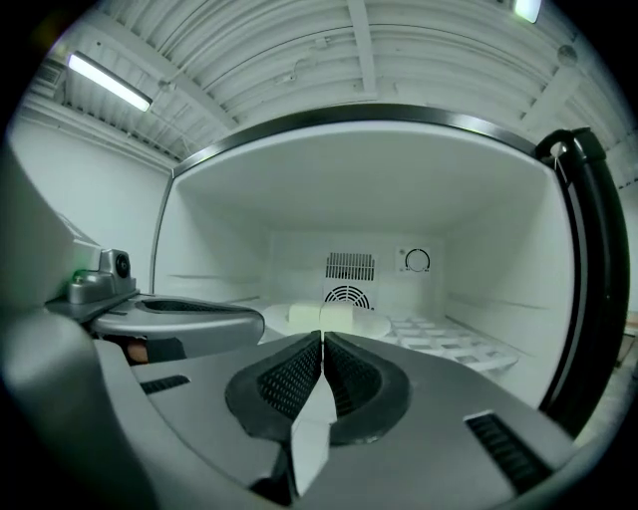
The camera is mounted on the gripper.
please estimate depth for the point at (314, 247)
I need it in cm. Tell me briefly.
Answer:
Looks like 36.0 centimeters.
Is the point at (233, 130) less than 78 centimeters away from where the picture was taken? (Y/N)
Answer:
N
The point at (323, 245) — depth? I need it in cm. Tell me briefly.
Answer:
Close to 35.7 centimeters.
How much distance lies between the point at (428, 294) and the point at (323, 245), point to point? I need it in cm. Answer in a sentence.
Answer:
The distance is about 27.8 centimeters.
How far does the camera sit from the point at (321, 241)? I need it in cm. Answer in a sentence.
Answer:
The point at (321, 241) sits about 35.7 centimeters away.
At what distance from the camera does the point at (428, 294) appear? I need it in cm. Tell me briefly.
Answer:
About 31.4 centimeters from the camera.
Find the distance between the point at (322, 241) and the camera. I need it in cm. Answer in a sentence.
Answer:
Its depth is about 35.7 centimeters.
